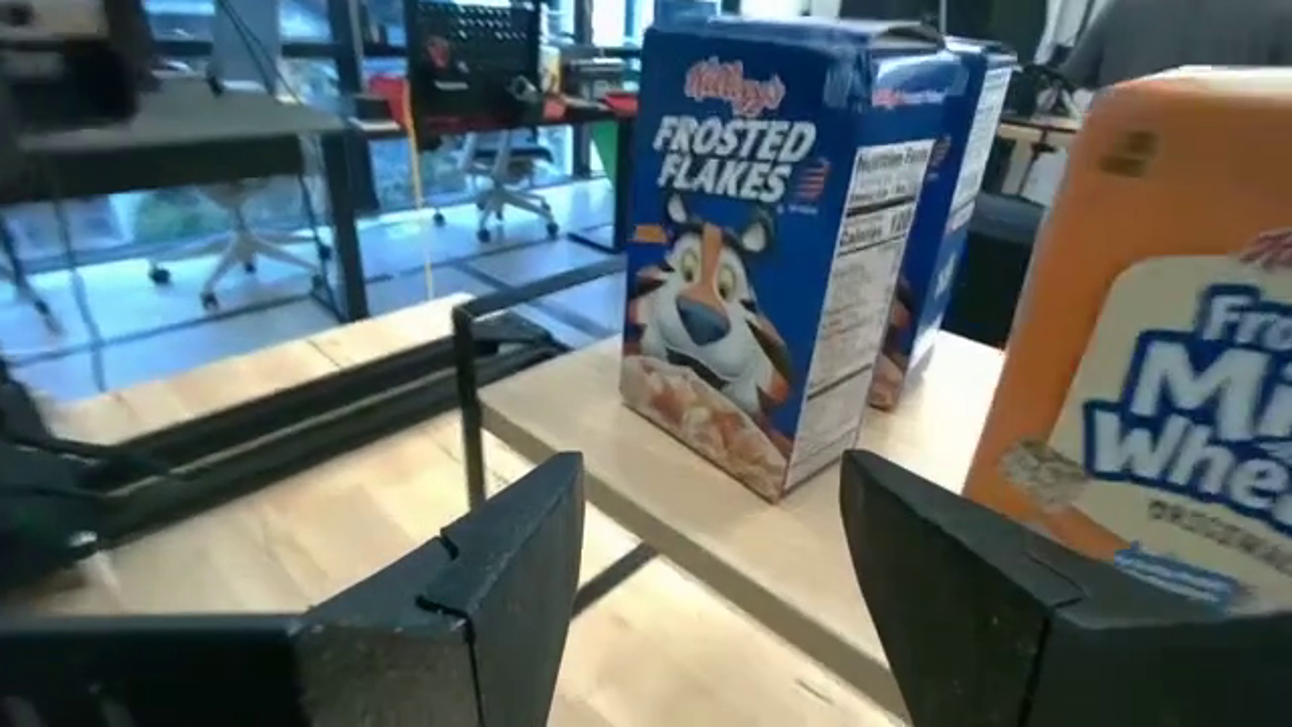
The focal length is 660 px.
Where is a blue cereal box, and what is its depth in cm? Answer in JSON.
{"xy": [792, 114], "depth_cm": 15.3}
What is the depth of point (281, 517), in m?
0.38
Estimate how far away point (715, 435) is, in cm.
20.1
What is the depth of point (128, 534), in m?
0.35
